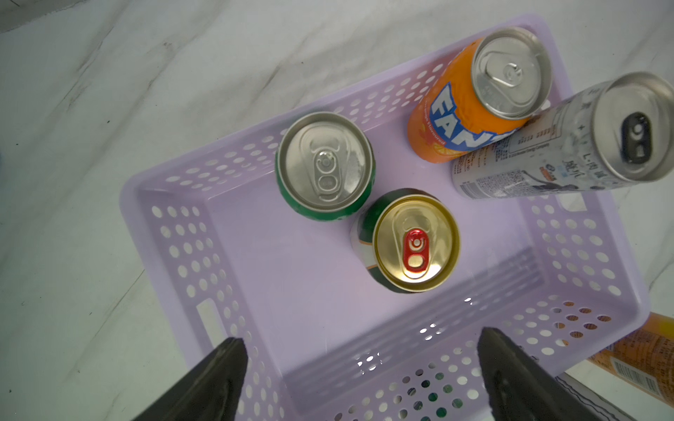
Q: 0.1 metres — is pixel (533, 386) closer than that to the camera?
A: yes
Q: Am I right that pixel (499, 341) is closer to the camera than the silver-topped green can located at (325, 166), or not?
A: yes
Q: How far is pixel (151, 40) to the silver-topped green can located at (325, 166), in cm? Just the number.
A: 24.6
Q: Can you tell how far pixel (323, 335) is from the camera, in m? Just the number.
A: 0.245
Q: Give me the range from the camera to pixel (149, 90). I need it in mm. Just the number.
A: 231
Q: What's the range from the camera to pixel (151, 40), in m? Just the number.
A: 0.231
